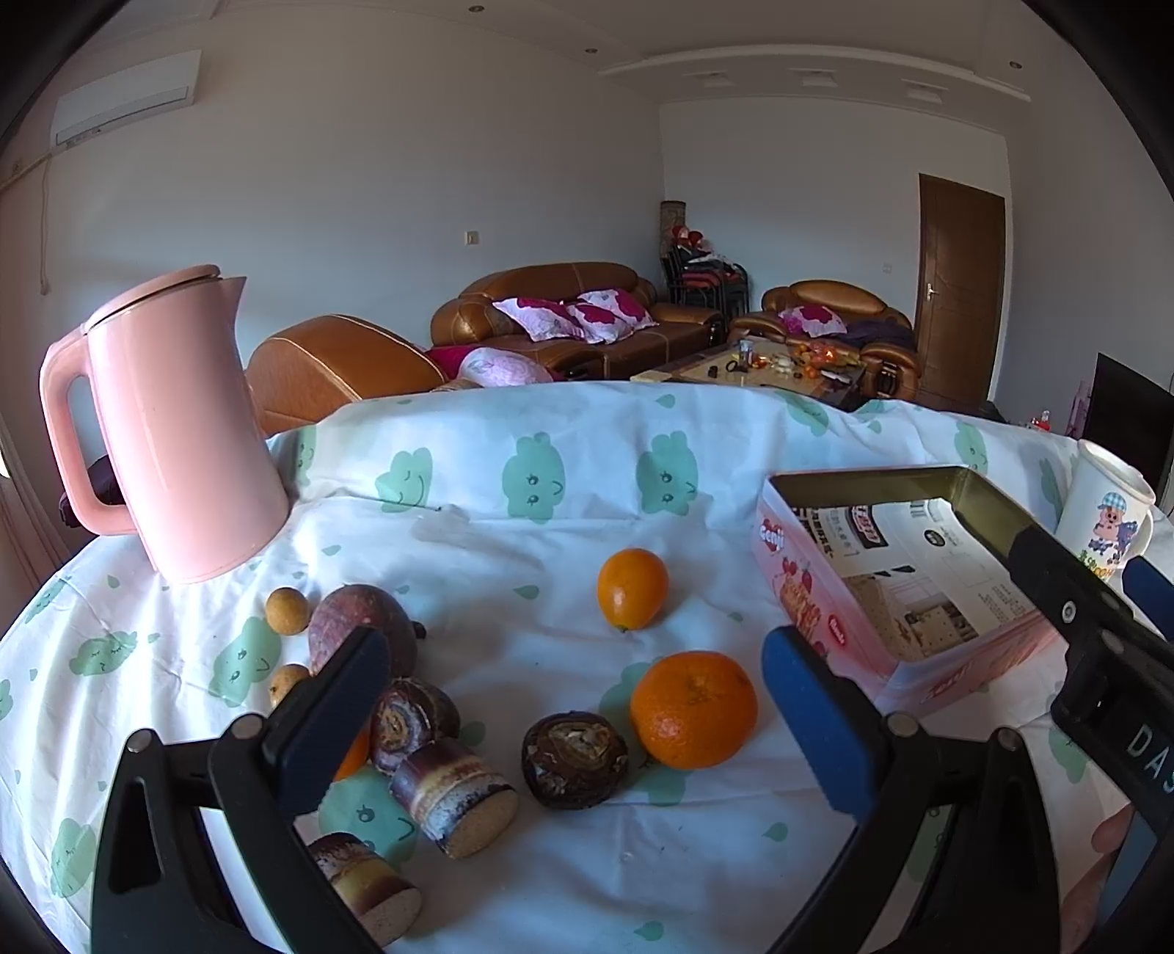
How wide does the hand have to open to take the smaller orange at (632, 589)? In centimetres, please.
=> About 3.4 centimeters, judging by the image.
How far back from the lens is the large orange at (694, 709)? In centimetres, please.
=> I'd estimate 13.6 centimeters.
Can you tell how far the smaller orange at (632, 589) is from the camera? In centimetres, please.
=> Its depth is about 20.3 centimeters.
